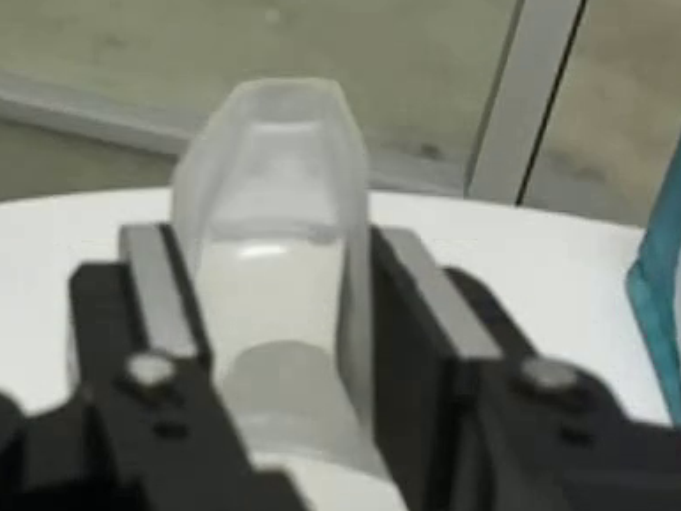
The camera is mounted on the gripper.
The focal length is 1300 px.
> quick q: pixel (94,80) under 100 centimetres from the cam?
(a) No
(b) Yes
a
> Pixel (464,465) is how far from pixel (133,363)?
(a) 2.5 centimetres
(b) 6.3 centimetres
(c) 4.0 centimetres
c
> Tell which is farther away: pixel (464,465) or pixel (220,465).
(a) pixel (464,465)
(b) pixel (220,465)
a
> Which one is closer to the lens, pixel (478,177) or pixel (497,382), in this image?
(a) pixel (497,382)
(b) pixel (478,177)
a
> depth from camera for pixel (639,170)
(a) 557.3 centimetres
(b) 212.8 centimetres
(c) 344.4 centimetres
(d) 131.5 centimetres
b
